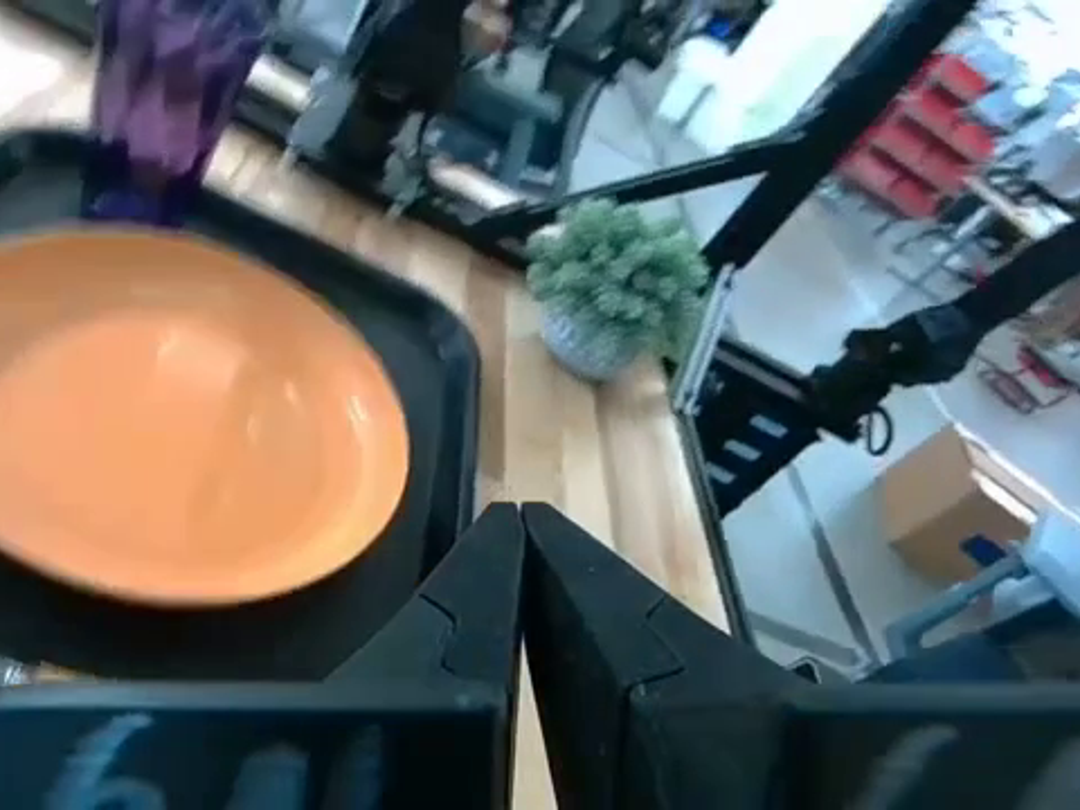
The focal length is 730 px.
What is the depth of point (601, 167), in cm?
370.1
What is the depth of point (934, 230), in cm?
488.6
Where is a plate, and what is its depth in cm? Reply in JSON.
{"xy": [142, 403], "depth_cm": 39.2}
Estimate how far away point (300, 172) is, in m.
0.666
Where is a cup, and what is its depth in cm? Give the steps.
Location: (181, 46)
Edge pixels: (95, 104), (232, 115)
Size in pixels = √((232 - 95)² + (115 - 104)²) = 137 px
Real size ≈ 7.9 cm
Depth = focal length · real size / size in pixels = 730 · 7.9 / 137 = 42.1 cm
